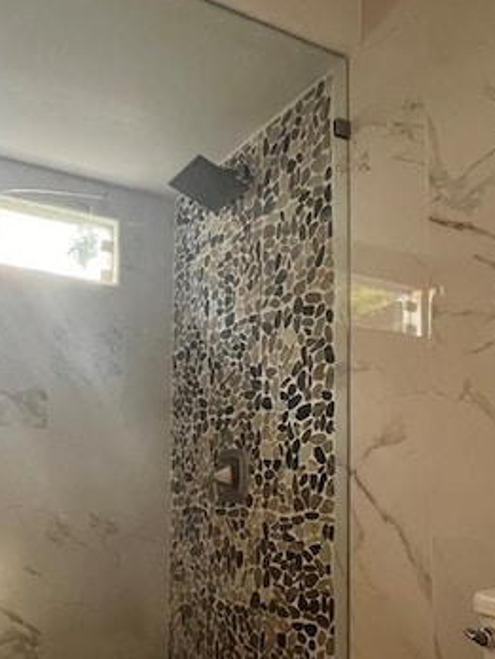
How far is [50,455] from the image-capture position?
1916mm

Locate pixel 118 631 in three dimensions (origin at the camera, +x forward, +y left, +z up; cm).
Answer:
(189, 40, -96)

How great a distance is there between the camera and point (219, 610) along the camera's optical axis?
1894 mm

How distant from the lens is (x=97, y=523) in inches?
77.3

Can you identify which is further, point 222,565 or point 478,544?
point 222,565

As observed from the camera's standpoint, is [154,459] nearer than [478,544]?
No

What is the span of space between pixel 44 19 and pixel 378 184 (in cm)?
90

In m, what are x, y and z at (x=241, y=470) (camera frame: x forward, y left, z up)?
(1.93, 0.03, -0.43)

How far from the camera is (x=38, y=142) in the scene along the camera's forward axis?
6.28 feet

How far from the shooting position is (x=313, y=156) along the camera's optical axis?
1932 millimetres

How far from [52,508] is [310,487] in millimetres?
793

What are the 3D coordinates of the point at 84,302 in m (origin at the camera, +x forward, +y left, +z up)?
(2.02, 0.52, 0.07)

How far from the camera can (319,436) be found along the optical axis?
1733mm

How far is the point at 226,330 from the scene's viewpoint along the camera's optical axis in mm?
2073

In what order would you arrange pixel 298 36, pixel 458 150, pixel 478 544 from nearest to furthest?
pixel 478 544
pixel 458 150
pixel 298 36

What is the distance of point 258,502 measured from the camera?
186 centimetres

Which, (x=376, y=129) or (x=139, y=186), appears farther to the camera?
(x=139, y=186)

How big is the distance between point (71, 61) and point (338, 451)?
1.23 m

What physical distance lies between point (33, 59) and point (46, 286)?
1.93 ft

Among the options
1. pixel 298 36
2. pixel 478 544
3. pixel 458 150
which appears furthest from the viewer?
pixel 298 36

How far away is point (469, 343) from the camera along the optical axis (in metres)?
1.43

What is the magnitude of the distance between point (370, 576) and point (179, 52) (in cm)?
141

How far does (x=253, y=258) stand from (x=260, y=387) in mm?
395
